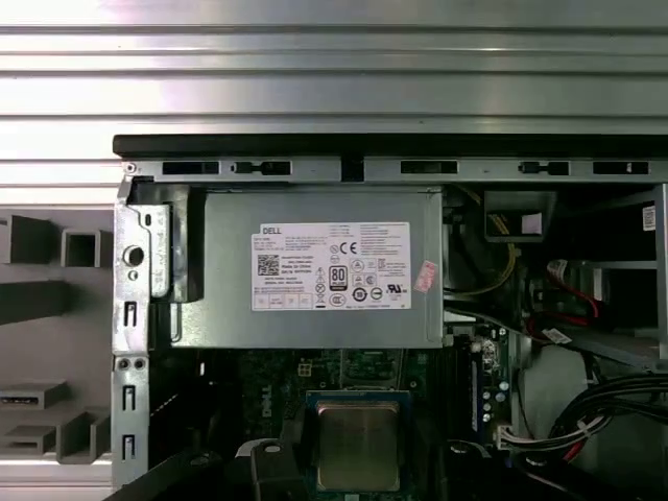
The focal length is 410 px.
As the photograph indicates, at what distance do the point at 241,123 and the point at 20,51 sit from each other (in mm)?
209

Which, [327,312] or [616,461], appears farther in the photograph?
[616,461]

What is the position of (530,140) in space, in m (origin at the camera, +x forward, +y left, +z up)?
(0.191, -0.091, 0.054)

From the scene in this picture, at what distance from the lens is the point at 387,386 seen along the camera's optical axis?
336 millimetres

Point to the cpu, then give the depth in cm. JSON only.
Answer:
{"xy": [357, 444], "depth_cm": 14.5}

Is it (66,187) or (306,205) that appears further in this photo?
(66,187)

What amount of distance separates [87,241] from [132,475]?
21.5 cm

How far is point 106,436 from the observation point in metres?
0.328

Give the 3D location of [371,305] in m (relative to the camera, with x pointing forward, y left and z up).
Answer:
(0.202, -0.018, -0.024)

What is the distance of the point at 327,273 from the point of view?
20.2 cm

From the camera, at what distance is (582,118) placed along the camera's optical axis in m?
0.365

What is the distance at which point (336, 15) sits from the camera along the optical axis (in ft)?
1.202

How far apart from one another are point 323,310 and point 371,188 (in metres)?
0.064

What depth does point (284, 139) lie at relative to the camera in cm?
19.1

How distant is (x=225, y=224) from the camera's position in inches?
7.96

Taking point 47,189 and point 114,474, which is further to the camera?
point 47,189

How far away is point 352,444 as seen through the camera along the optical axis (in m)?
0.145

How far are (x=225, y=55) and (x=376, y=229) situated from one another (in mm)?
260
